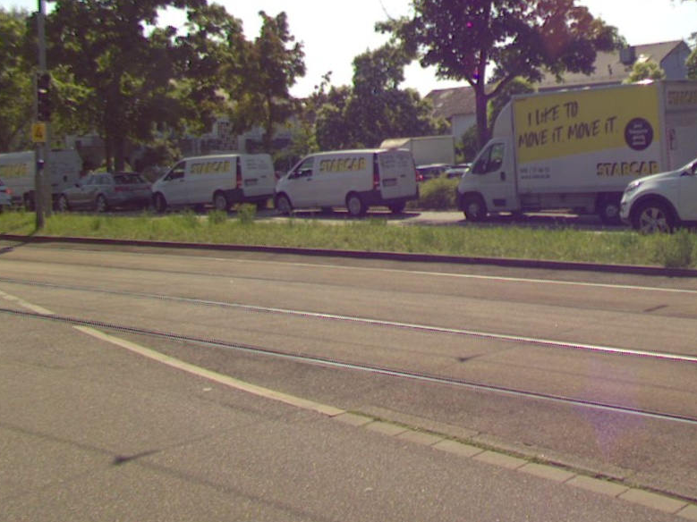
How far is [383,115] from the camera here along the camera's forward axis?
213 ft

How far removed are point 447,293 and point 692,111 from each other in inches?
458

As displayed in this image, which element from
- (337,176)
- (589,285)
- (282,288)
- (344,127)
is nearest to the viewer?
(589,285)

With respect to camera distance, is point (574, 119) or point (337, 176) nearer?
point (574, 119)

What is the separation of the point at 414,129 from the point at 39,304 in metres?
51.3

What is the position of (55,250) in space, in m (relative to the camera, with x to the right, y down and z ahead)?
(-5.87, -0.26, 19.39)

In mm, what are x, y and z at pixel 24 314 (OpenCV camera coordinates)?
(-3598, 547, 10889)

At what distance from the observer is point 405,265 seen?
13242 mm

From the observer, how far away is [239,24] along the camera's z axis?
40.2 m

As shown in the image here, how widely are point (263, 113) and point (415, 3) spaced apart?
967 centimetres

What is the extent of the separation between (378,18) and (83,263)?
503 inches

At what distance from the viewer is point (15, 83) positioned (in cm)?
4251

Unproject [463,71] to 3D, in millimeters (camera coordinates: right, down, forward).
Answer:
(3331, -5308, 25336)

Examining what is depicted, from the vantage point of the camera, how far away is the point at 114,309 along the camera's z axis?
34.8 feet

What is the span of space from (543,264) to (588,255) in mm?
712

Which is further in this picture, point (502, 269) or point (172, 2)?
point (172, 2)

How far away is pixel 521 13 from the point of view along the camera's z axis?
81.4 ft

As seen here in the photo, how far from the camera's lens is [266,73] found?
105ft

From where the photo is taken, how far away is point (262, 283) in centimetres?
1234

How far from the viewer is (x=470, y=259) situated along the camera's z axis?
41.8 ft

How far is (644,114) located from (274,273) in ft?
32.0

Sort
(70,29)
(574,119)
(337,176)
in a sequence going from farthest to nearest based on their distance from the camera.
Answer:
(70,29), (337,176), (574,119)

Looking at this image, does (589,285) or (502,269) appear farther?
(502,269)
